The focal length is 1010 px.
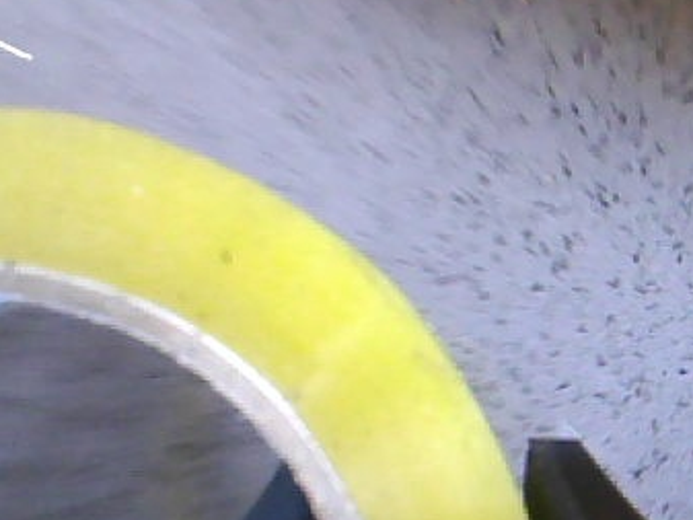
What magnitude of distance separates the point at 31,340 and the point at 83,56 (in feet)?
0.212

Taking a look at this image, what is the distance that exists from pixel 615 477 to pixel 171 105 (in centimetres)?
12.7

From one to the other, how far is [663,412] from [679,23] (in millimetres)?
83

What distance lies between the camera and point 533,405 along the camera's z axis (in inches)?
8.24

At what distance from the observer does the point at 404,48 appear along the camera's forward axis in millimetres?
222

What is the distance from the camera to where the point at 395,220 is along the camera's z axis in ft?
0.720

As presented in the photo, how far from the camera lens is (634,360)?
20.6 cm

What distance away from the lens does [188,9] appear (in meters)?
0.233

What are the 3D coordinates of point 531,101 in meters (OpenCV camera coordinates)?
(0.040, -0.034, 0.215)

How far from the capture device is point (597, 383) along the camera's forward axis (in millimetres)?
207

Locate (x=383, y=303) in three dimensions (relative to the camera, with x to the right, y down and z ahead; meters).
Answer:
(0.004, 0.004, 0.098)

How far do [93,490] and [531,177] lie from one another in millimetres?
116

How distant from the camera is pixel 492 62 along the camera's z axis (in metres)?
0.218

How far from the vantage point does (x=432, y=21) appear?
22.1 cm

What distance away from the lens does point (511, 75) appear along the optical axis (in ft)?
0.710

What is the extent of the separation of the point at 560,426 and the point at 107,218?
0.134 m

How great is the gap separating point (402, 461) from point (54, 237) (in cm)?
3.8

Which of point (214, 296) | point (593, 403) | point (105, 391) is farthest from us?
point (105, 391)

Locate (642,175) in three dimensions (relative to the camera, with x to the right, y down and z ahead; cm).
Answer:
(6.3, -1.8, 20.9)

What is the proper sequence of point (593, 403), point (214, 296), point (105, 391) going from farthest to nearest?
point (105, 391) > point (593, 403) > point (214, 296)

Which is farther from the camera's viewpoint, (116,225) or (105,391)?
(105,391)

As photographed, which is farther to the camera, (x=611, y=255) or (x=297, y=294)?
(x=611, y=255)

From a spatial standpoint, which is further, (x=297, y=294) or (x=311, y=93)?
(x=311, y=93)
